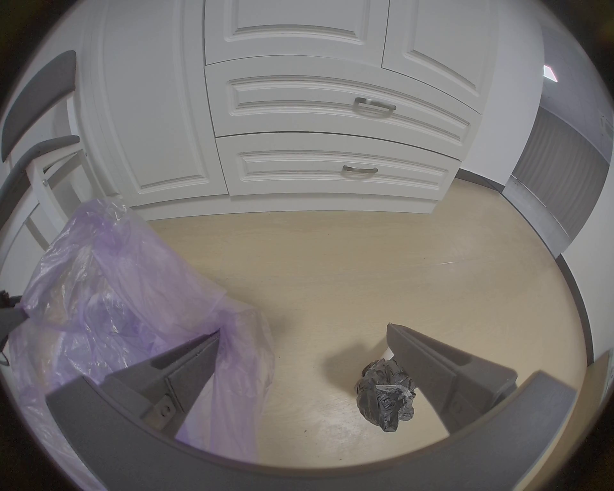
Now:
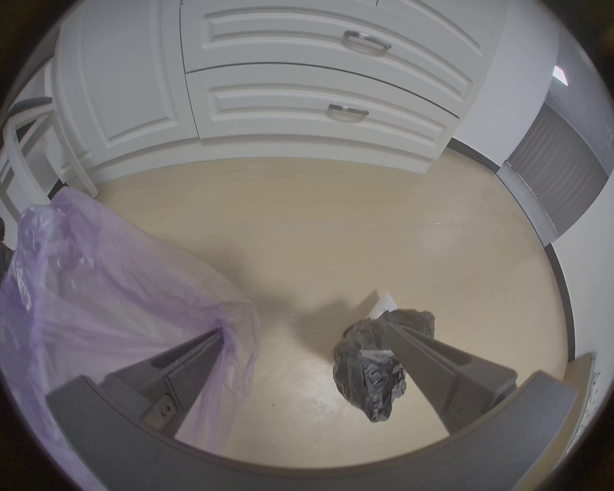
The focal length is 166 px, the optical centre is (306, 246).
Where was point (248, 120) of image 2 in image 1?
[273, 182]
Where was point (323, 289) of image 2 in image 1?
[345, 335]
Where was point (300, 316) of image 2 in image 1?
[327, 358]
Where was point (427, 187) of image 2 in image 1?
[434, 227]
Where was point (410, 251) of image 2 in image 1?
[419, 295]
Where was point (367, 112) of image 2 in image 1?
[376, 170]
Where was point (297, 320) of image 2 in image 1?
[324, 361]
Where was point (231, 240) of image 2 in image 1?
[264, 292]
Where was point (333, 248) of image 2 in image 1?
[351, 298]
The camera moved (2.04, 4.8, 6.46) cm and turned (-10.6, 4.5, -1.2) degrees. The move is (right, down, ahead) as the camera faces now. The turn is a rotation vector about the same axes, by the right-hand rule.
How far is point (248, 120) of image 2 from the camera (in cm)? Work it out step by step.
Same point in image 1: (273, 182)
Lens distortion: too large to triangulate
Estimated depth ≈ 35.0 cm
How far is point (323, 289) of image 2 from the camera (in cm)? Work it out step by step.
Same point in image 1: (345, 335)
Lens distortion: too large to triangulate
Estimated depth ≈ 27.9 cm
